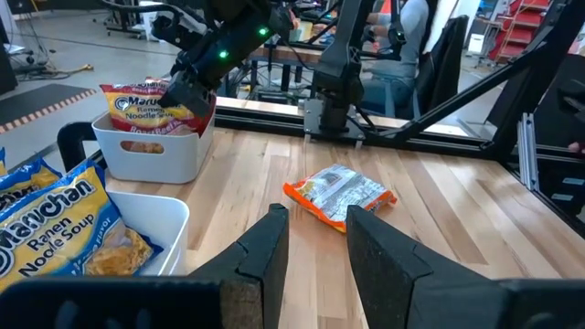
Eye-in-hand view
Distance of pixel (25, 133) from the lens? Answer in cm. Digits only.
213.3
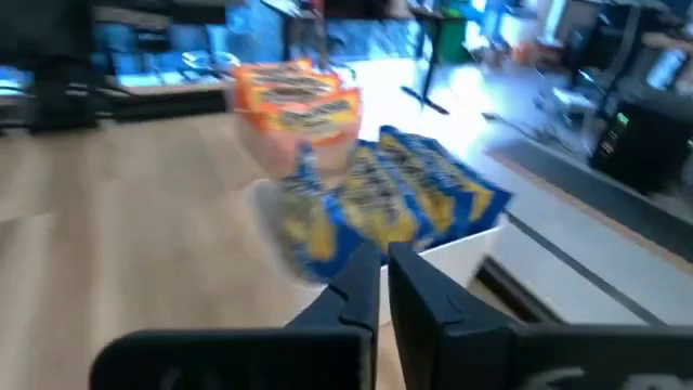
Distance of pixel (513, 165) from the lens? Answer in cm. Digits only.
239.1
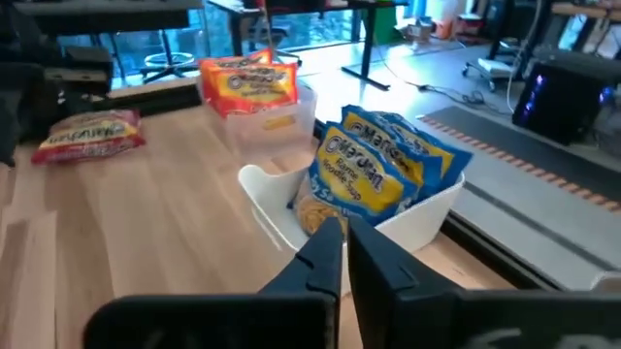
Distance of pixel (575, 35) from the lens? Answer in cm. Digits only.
269.0
